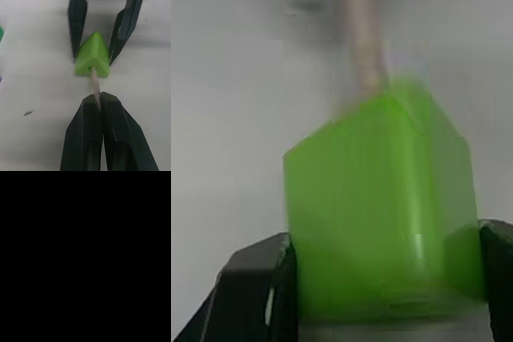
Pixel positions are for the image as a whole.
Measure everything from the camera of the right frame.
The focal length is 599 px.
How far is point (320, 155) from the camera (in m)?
0.089
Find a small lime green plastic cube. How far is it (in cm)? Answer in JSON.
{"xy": [382, 213], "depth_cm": 7.7}
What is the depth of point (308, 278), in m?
0.088
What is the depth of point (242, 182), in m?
0.105
